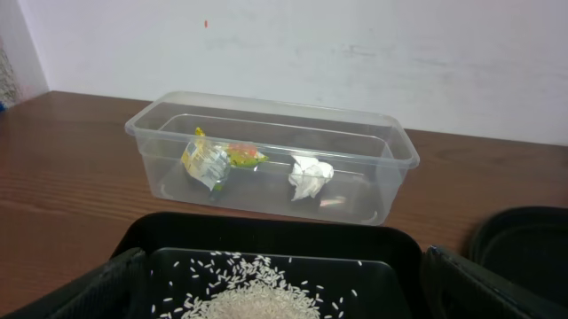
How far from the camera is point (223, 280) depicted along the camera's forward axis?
0.27 m

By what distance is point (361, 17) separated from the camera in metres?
0.51

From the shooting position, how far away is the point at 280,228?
28.7 cm

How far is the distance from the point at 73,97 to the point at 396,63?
67.3 centimetres

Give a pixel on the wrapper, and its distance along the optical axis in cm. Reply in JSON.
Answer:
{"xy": [213, 159], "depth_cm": 31.0}

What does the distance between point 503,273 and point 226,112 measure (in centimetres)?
38.8

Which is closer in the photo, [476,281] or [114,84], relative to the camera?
[476,281]

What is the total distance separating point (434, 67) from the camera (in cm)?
54.7

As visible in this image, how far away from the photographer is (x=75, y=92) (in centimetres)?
63.0

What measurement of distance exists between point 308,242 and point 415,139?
38.5 cm

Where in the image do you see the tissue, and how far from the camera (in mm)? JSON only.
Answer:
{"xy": [309, 177], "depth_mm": 311}

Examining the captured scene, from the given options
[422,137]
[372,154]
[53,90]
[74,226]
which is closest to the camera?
[74,226]

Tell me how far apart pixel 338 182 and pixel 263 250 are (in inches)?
4.20

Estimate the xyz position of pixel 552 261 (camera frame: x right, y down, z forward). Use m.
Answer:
(0.297, 0.114, 0.319)

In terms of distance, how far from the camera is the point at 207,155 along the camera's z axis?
30.8 centimetres

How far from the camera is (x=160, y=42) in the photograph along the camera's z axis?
1.842ft

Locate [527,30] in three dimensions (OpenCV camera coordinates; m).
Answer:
(0.426, -0.229, 0.503)

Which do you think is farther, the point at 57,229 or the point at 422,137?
the point at 422,137

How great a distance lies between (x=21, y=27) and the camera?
55.7 cm
